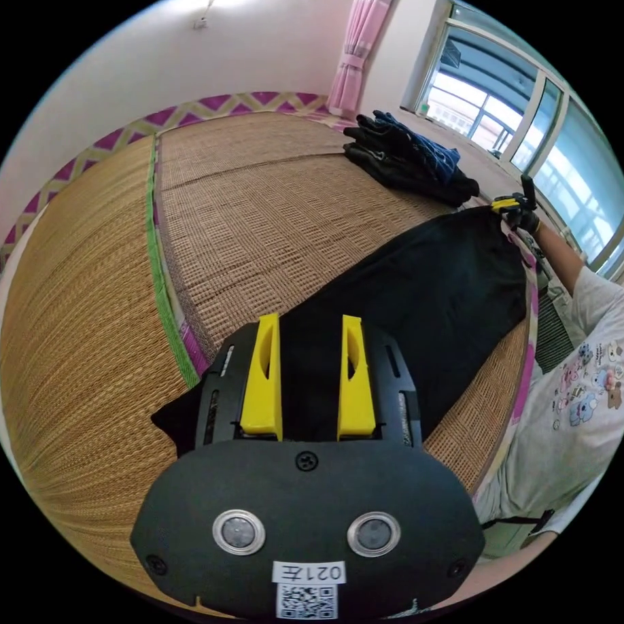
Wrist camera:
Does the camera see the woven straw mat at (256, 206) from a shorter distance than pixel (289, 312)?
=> nope
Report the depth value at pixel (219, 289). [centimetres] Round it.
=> about 22 cm
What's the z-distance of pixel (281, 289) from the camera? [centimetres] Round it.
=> about 23 cm
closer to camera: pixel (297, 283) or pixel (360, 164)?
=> pixel (297, 283)
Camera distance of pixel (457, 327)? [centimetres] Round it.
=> about 24 cm
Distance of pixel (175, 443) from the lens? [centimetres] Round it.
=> about 12 cm
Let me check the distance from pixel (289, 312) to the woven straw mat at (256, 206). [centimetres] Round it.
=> about 23 cm
